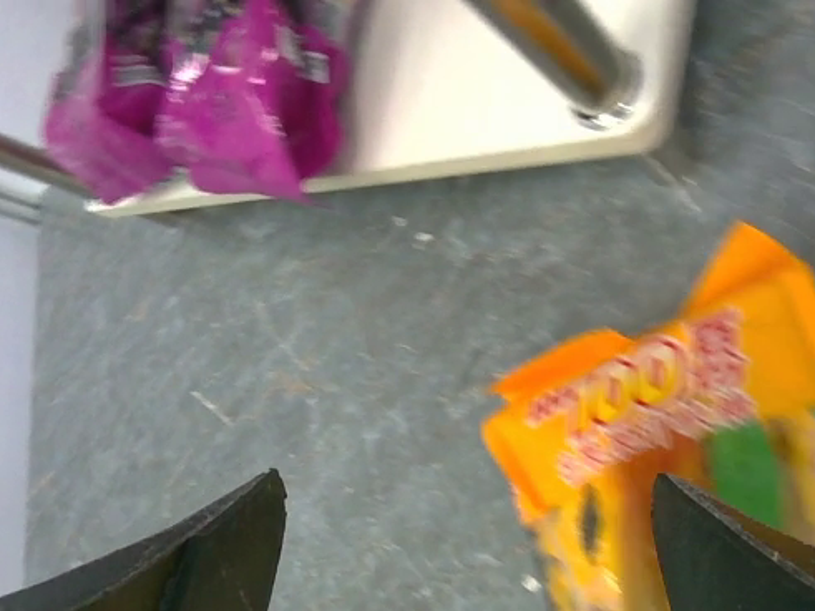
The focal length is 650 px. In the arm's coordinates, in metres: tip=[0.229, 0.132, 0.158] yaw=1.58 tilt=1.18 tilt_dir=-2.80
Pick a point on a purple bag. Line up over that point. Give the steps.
Purple bag: pixel (248, 120)
Going straight down, the gripper lands at: (619, 500)
Error right in the picture ≈ -0.148 m
Error up in the picture ≈ 0.173 m
Picture right, in the arm's axes = (cos(yaw), sin(yaw)) = (cos(1.58), sin(1.58)) = (-0.009, 1.000)
Picture up, in the arm's axes = (-sin(yaw), cos(yaw)) = (-1.000, -0.009)
Move = error right × picture right + error up × picture up = -0.148 × (-0.009, 1.000) + 0.173 × (-1.000, -0.009) = (-0.172, -0.150) m
Target = tip + move = (0.229, 0.132) + (-0.172, -0.150) = (0.057, -0.018) m
Distance to move = √((-0.172)² + (-0.150)²) = 0.228 m
Lined up before the move (within 0.02 m)? 0.228 ≥ 0.02, so no
